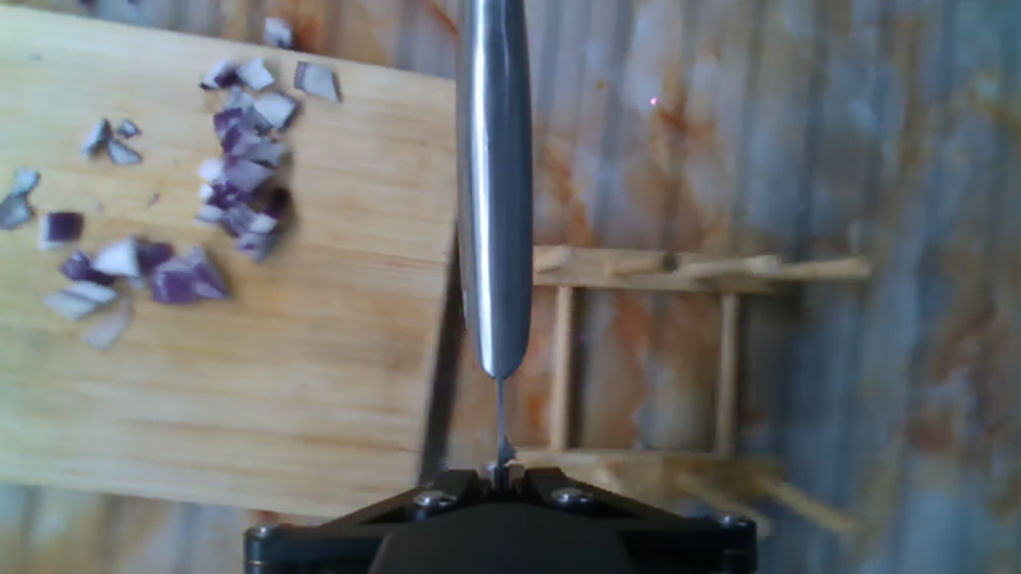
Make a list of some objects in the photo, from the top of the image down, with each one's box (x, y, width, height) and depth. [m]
1. wooden cutting board: [0, 6, 456, 509], 0.373 m
2. chopped red onion piece: [263, 18, 32, 31], 0.381 m
3. chopped red onion piece: [236, 57, 38, 34], 0.365 m
4. chopped red onion piece: [199, 59, 40, 30], 0.362 m
5. chopped red onion piece: [294, 62, 46, 40], 0.369 m
6. chopped red onion piece: [254, 92, 44, 39], 0.367 m
7. chopped red onion piece: [81, 118, 31, 40], 0.360 m
8. chopped red onion piece: [107, 137, 35, 29], 0.361 m
9. chopped red onion piece: [223, 156, 51, 39], 0.355 m
10. chopped red onion piece: [198, 158, 27, 24], 0.362 m
11. chopped red onion piece: [10, 169, 30, 27], 0.356 m
12. chopped red onion piece: [0, 195, 34, 35], 0.355 m
13. chopped red onion piece: [38, 212, 47, 38], 0.357 m
14. chopped red onion piece: [93, 236, 47, 40], 0.358 m
15. wooden rack: [517, 246, 354, 290], 0.400 m
16. chopped red onion piece: [59, 250, 57, 35], 0.358 m
17. chopped red onion piece: [150, 258, 46, 47], 0.362 m
18. chopped red onion piece: [43, 290, 59, 30], 0.358 m
19. chopped red onion piece: [83, 298, 49, 53], 0.361 m

